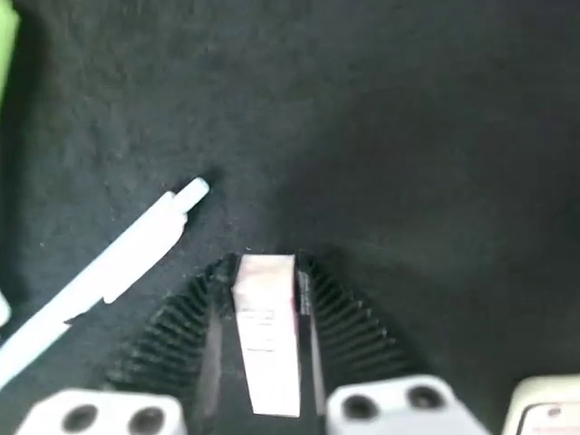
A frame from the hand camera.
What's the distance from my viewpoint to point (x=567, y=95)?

113 millimeters

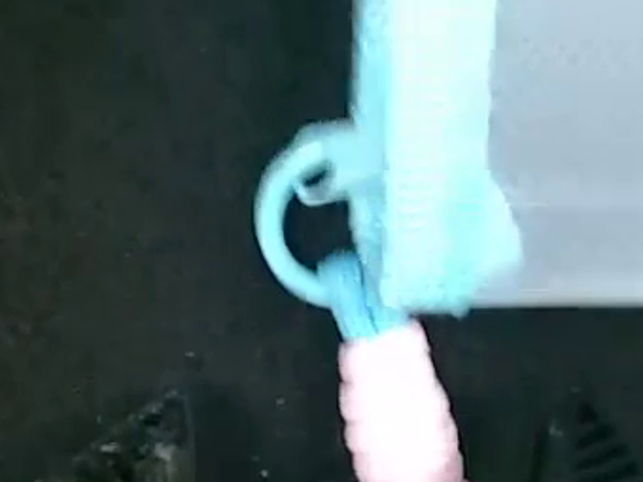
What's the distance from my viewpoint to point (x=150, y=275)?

128 millimeters

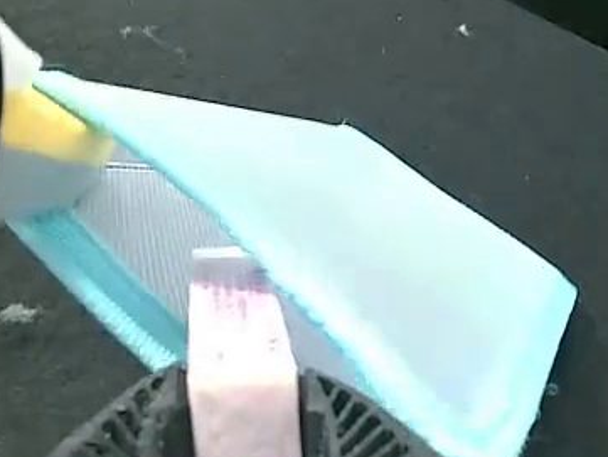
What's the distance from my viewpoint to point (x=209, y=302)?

146 millimeters

